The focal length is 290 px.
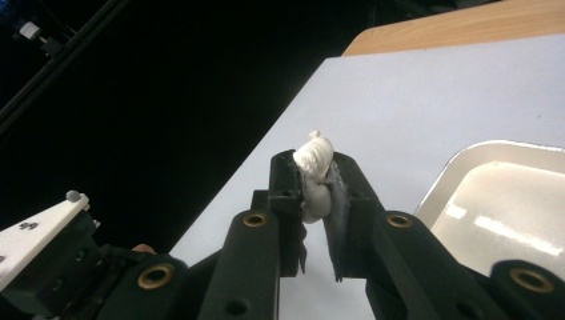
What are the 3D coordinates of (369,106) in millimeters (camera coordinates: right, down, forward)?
(112, -68, 368)

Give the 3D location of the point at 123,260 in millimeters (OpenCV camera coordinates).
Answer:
(-104, 66, 189)

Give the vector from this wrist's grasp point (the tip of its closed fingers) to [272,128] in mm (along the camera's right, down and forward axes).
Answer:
(-25, -60, 392)

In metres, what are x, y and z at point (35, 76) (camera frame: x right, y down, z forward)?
(-0.656, -0.221, 0.765)

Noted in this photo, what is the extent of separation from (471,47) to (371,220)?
13.03 inches

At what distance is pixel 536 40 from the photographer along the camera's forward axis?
10.51 inches

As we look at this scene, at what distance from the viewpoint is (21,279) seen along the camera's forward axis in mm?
140

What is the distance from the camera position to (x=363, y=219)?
7.6 centimetres

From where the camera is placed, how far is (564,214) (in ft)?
0.581

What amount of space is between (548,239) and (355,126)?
0.721 ft

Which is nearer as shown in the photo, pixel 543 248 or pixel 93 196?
pixel 543 248

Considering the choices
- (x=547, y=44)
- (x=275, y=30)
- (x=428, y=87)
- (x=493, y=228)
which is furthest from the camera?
(x=275, y=30)

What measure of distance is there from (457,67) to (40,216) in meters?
0.379

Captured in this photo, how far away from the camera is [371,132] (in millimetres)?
336

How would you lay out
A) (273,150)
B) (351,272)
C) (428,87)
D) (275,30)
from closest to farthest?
1. (351,272)
2. (428,87)
3. (273,150)
4. (275,30)

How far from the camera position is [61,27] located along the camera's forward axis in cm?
79.4

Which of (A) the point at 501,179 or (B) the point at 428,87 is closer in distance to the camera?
(A) the point at 501,179

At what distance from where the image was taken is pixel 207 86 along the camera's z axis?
928mm

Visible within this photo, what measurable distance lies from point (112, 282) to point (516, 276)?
198 mm

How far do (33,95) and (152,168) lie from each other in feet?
1.146

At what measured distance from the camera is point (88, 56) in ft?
2.588

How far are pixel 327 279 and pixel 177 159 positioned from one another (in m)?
0.784

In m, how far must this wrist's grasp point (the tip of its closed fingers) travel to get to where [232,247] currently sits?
0.057

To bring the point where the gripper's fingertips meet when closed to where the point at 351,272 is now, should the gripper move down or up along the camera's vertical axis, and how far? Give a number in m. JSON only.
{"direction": "down", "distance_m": 0.025}

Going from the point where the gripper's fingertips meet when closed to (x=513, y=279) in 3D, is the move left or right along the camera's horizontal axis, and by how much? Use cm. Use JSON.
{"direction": "right", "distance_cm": 3.5}

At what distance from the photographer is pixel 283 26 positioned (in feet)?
3.316
